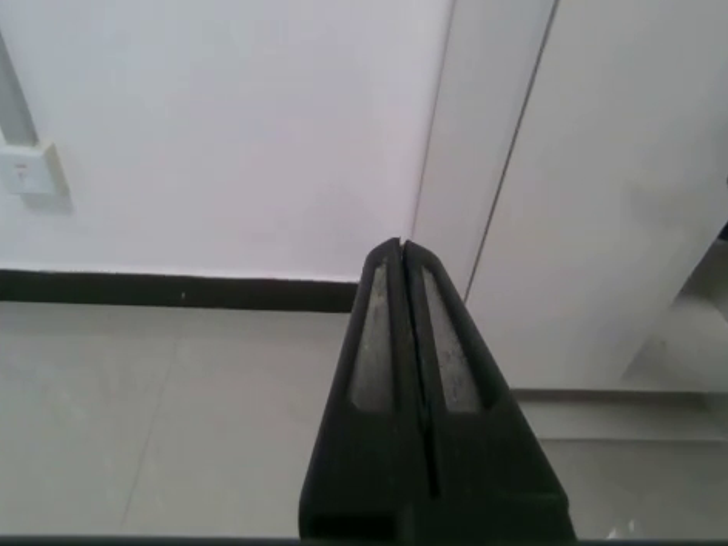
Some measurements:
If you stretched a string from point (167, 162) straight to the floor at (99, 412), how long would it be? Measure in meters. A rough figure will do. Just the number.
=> 0.40
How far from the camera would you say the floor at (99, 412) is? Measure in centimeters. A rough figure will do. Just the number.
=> 78
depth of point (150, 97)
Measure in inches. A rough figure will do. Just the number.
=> 28
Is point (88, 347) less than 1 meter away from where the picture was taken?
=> Yes
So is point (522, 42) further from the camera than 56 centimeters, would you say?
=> No
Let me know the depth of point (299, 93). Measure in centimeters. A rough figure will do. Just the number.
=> 73
